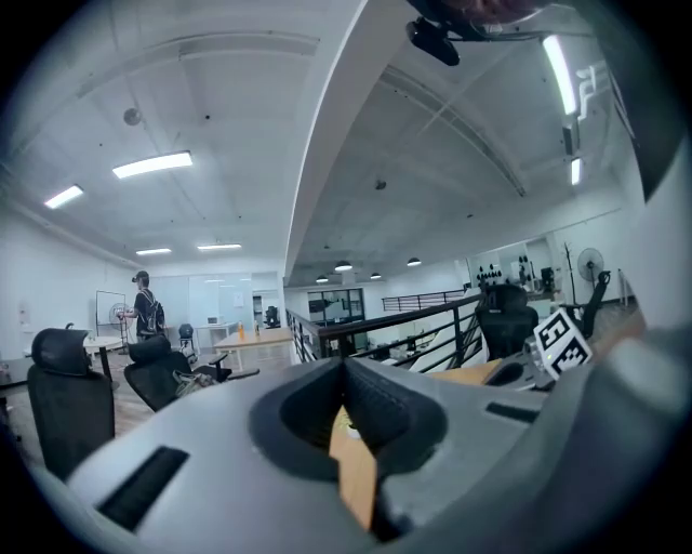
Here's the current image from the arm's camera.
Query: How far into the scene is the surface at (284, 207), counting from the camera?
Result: The surface at (284, 207) sits about 383 cm away.
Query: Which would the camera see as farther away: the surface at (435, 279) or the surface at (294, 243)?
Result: The surface at (435, 279) sits farther back.
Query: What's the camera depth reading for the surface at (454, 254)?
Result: Estimated at 511 cm.
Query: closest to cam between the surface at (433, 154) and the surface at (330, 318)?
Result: The surface at (433, 154) is closest.
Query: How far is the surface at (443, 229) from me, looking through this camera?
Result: Depth: 534 cm.
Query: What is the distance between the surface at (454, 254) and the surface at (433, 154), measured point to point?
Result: It comes to 385 cm.
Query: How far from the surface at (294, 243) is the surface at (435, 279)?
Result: About 541 cm apart.
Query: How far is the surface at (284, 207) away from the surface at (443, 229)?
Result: Roughly 537 cm.
